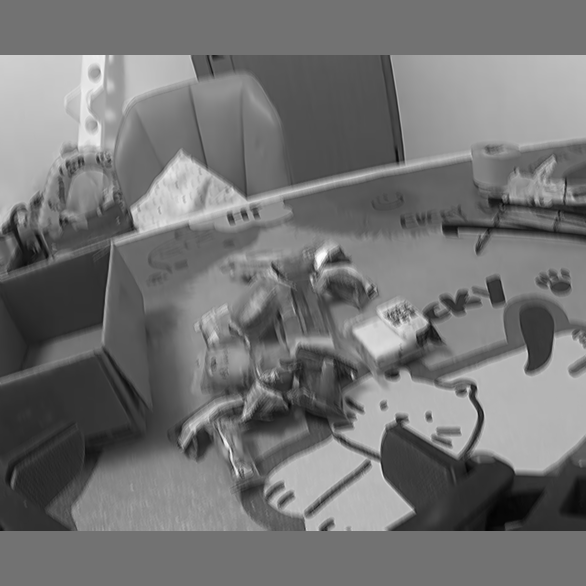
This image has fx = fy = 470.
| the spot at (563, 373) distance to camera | 35 cm |
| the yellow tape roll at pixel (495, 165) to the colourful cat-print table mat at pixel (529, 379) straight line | 39 cm |
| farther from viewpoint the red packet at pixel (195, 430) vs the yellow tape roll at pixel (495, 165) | The yellow tape roll |
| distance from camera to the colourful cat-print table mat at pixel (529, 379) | 35 cm |
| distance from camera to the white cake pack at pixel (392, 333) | 39 cm |
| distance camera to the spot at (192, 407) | 39 cm |
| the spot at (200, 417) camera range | 36 cm |
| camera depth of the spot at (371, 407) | 36 cm |
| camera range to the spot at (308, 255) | 53 cm |
